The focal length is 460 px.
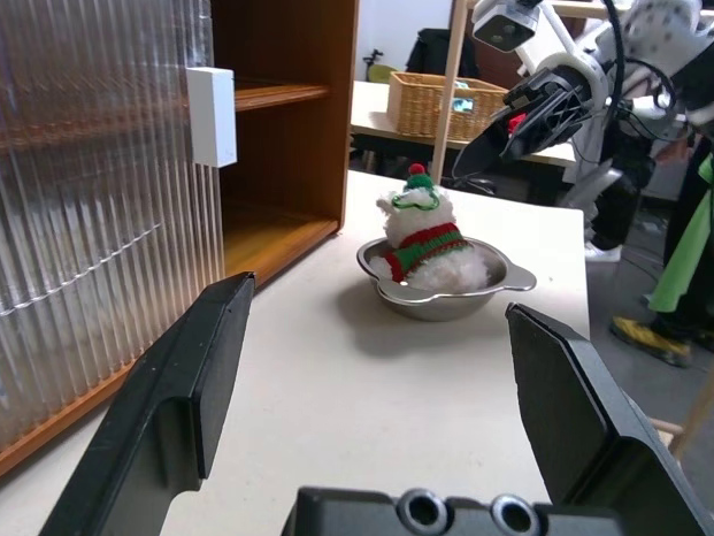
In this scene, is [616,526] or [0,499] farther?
[0,499]

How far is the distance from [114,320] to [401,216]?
232 mm

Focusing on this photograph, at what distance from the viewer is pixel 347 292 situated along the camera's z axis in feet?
1.344

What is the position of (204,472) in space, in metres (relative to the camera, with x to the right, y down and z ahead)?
(-0.026, 0.035, 0.076)

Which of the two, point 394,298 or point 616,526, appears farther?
point 394,298

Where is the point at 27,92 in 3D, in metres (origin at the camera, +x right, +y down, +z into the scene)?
(-0.131, -0.070, 0.175)

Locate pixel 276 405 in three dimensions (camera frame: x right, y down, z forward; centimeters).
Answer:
(-5.0, 8.6, 28.1)

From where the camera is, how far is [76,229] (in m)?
0.211

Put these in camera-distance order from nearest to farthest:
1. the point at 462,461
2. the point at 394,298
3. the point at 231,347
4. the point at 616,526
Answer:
the point at 616,526, the point at 231,347, the point at 462,461, the point at 394,298

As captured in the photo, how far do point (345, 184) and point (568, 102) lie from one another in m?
0.226

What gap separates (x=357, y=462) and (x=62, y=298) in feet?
0.568

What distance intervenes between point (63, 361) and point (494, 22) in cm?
36.1

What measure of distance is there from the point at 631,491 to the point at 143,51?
0.826ft

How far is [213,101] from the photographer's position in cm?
24.4

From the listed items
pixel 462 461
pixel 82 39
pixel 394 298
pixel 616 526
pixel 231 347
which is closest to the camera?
pixel 616 526

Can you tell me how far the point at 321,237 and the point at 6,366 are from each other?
1.009 feet

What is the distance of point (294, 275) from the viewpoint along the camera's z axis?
0.427 m

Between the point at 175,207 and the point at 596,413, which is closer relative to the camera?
the point at 596,413

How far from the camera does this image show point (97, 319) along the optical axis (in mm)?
237

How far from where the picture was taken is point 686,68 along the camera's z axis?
34.0cm

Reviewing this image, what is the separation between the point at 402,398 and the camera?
29.5cm

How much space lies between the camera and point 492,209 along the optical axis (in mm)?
641

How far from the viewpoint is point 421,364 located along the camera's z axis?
32.9 cm
